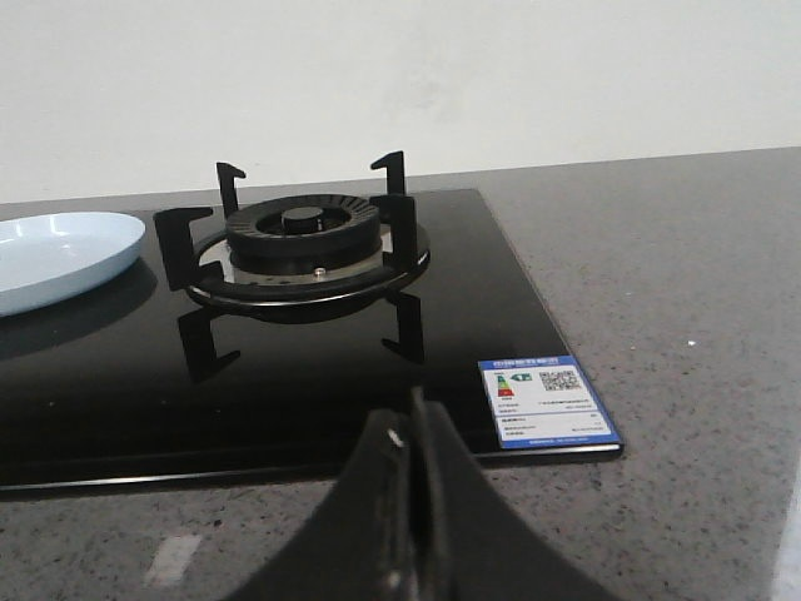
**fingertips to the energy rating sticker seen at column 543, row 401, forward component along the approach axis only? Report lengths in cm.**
About 13.1 cm.

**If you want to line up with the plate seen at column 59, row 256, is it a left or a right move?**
Left.

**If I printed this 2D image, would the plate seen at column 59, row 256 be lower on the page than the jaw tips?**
No.

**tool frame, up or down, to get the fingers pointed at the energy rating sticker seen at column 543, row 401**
Down.

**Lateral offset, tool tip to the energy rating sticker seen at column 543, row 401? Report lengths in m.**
Right by 0.059 m.

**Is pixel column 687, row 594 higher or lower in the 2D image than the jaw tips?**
Lower.

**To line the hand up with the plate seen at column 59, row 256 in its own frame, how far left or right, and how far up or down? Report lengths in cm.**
Left by 26.3 cm; down by 7.4 cm.

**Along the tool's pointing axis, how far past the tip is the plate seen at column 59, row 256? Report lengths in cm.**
About 35.3 cm.

